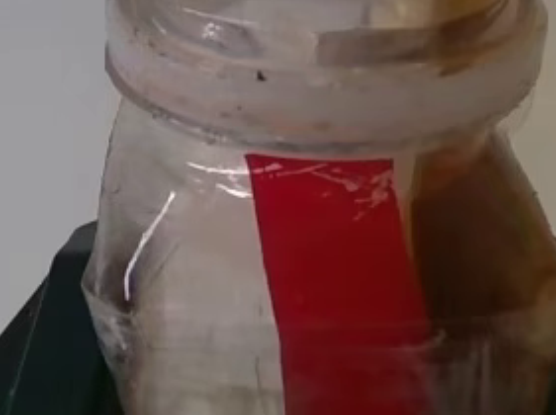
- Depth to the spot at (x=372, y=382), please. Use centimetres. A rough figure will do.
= 6
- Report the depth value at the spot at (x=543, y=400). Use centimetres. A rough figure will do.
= 7
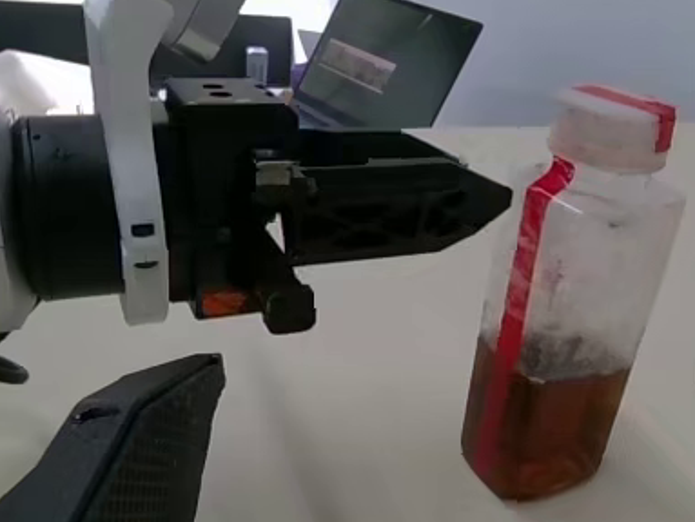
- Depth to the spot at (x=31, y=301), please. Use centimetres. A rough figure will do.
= 18
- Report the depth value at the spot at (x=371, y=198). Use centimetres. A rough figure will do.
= 20
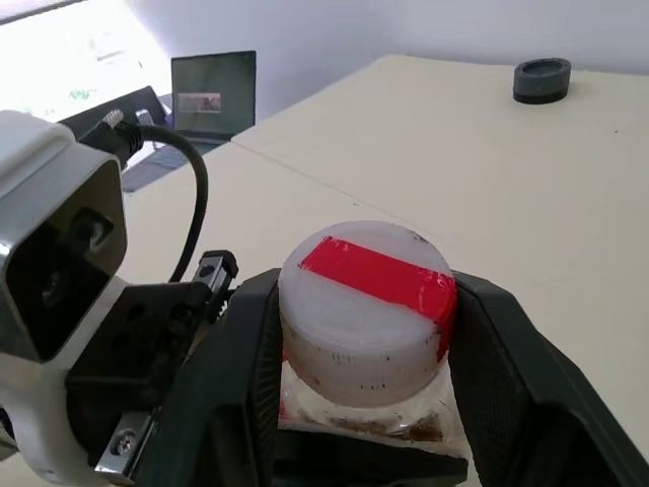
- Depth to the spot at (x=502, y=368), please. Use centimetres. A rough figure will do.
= 6
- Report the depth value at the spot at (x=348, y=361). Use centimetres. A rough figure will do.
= 8
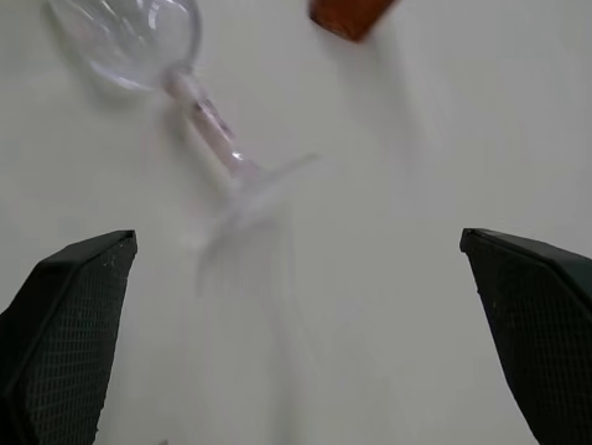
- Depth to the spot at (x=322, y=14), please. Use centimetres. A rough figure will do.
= 36
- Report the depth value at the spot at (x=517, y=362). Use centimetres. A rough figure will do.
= 9
